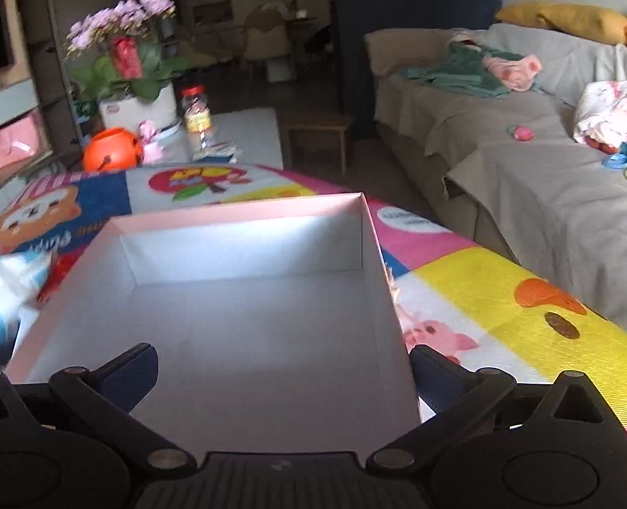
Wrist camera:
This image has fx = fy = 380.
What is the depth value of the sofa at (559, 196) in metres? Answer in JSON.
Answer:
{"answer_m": 0.575}
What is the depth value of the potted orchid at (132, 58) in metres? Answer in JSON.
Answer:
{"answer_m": 0.978}
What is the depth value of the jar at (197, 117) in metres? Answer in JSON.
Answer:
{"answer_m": 1.114}
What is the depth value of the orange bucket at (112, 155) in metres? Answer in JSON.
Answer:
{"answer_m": 0.749}
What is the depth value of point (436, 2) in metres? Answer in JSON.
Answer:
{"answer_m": 1.658}
